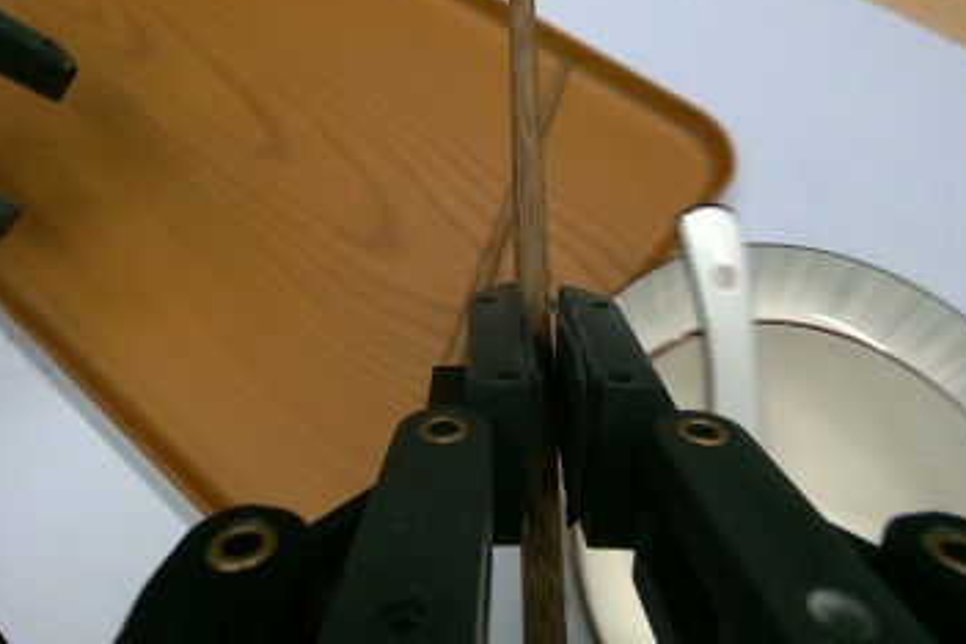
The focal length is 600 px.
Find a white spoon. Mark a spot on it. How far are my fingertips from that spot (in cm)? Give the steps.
Where the fingertips would meet: at (533, 359), depth ≈ 11.2 cm
White spoon: at (719, 315), depth ≈ 15.4 cm
Forward = object depth - fingertip depth = 15.4 - 11.2 = 4.2 cm
Right of the fingertips ≈ 5.2 cm
Down from the fingertips ≈ -0.8 cm
Total distance = √(forward² + right² + down²) = √(4.2² + 5.2² + (-0.8)²) = 6.7 cm
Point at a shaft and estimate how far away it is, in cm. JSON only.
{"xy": [532, 191], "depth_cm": 12.0}
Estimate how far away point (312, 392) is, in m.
0.222
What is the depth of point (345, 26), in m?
0.311
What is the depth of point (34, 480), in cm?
20.5
